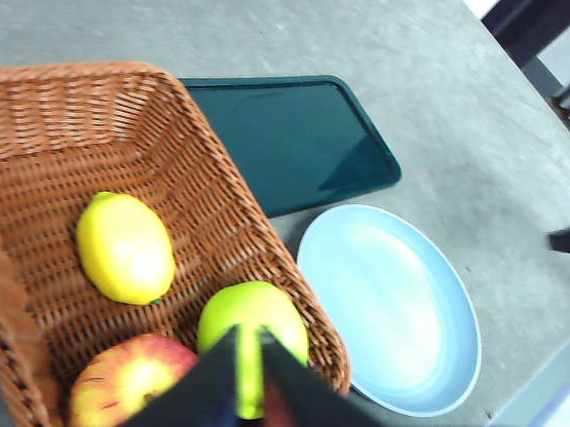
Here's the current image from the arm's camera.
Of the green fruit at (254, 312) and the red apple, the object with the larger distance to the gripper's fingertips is the green fruit.
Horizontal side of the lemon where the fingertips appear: right
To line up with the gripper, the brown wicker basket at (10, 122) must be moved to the right in this image.
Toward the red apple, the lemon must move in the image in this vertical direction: down.
